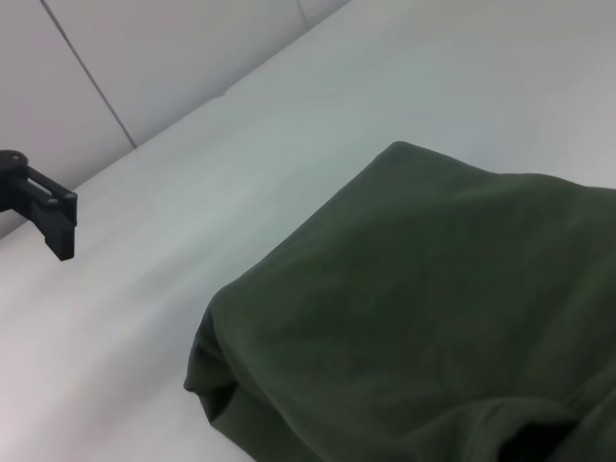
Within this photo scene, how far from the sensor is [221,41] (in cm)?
94.8

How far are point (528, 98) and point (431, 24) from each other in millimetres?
328

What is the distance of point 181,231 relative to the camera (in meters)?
0.597

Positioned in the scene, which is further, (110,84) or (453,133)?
(110,84)

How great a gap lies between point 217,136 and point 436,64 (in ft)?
0.990

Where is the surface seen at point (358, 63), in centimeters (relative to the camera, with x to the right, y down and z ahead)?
(6.0, -22.9, 79.0)

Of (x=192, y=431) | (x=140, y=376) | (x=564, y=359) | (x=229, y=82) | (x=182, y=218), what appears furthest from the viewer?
(x=229, y=82)

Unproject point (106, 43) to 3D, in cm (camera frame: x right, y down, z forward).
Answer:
(-29.6, -27.0, 84.0)

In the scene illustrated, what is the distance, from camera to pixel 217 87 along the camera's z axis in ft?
3.157

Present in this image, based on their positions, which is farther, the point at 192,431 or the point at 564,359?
the point at 192,431

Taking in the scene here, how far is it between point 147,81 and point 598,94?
64.8cm

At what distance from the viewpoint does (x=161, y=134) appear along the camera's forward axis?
0.906m

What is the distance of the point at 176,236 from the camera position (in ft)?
1.940

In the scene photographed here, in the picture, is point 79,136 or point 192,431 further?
point 79,136

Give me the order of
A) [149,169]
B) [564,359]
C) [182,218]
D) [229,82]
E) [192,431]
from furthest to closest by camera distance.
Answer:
[229,82]
[149,169]
[182,218]
[192,431]
[564,359]

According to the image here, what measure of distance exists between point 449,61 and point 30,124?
563 millimetres

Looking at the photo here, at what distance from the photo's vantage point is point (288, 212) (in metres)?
0.534

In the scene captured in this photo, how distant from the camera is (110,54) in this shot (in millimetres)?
846

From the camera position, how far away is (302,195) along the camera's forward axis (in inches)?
21.63

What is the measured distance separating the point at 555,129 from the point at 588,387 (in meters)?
0.249

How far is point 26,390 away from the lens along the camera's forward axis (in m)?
0.475

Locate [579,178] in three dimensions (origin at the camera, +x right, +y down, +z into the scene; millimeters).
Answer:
(176, -36, 390)

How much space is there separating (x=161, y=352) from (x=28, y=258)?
1.168 feet
